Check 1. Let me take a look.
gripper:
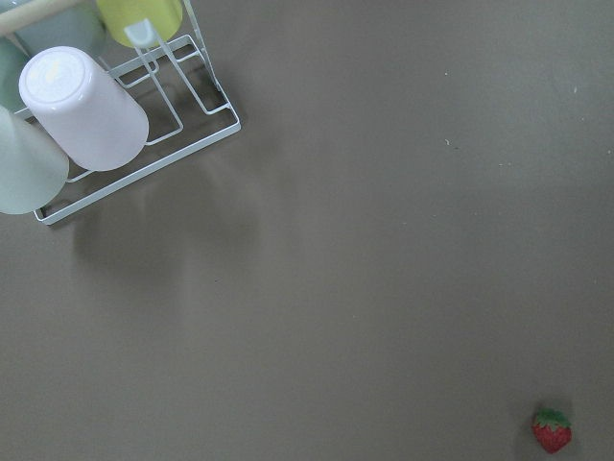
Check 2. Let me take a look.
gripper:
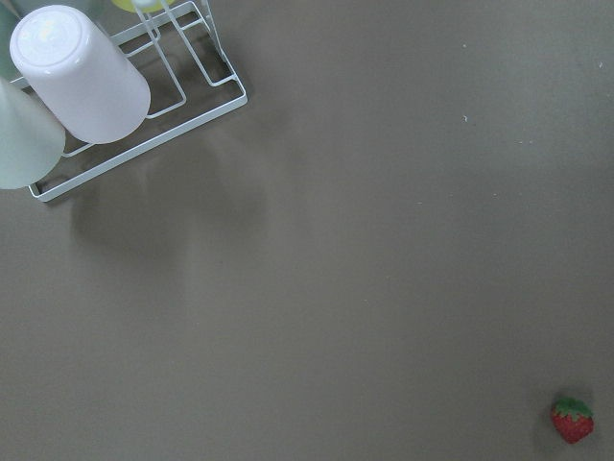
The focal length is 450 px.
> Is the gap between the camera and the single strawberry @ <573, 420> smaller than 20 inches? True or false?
true
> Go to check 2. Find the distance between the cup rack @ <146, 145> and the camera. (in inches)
17.2
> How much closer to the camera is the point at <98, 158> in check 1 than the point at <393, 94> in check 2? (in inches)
3.8
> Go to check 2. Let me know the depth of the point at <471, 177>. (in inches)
17.3
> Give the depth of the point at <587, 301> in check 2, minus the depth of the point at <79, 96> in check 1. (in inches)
3.7
